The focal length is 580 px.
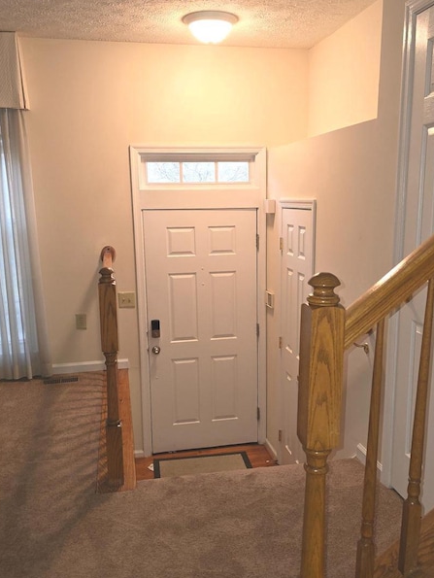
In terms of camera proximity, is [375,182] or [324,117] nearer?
[375,182]

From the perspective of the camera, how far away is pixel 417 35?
2.52m

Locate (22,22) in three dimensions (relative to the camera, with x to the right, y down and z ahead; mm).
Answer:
(-1210, -1651, 3706)

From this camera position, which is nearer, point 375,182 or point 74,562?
point 74,562

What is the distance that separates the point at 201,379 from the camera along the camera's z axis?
4.71 meters

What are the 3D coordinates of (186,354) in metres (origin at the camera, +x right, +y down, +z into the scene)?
(-0.24, 0.53, 4.66)

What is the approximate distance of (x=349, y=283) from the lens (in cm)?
324

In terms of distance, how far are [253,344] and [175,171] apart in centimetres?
152

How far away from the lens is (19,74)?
12.8 ft

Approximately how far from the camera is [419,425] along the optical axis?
4.68 ft

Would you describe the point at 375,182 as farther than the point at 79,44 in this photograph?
No

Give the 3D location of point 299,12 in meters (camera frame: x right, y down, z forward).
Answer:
(0.49, -1.65, 3.58)

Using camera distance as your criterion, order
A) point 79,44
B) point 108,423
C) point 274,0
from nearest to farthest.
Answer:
point 108,423, point 274,0, point 79,44

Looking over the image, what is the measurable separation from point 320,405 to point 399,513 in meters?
1.48

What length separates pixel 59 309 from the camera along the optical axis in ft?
14.2

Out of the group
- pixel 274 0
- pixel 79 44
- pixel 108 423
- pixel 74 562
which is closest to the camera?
pixel 74 562

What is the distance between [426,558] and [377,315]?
0.72 m

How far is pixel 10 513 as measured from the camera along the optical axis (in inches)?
96.7

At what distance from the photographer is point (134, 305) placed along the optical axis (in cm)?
449

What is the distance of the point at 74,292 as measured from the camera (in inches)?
171

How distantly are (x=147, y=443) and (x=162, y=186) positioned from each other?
2037 millimetres

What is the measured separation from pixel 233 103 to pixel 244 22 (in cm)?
73

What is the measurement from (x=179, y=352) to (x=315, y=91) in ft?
7.36
